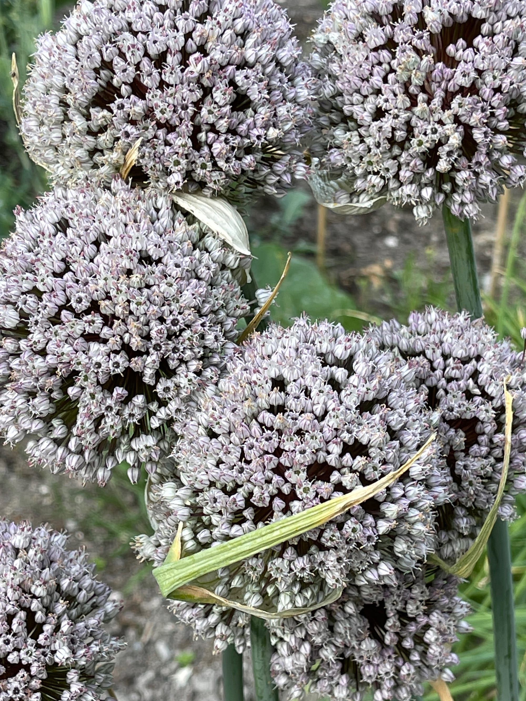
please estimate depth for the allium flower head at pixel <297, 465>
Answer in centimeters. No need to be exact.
Somewhere near 36 centimeters.

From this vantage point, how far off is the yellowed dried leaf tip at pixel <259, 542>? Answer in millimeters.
348 millimeters or so.

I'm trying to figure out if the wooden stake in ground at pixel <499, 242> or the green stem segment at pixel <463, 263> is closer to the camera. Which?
That's the green stem segment.

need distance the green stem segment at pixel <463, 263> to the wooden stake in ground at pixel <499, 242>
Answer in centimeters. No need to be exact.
Estimated: 55 centimeters.

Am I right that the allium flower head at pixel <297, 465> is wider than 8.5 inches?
no

